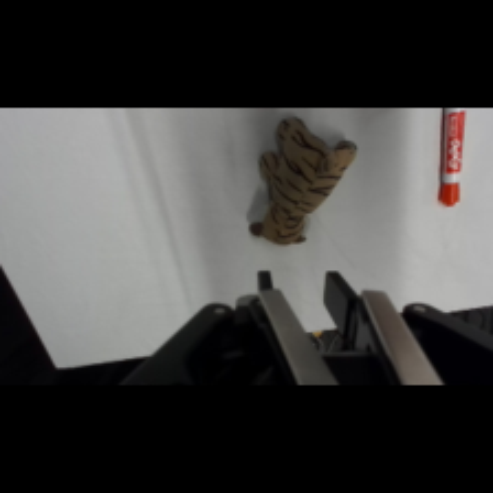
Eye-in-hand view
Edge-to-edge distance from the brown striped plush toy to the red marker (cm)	10.8 centimeters
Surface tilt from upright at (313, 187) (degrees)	82 degrees
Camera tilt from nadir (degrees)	19 degrees
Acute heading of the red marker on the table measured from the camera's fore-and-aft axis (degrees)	13 degrees
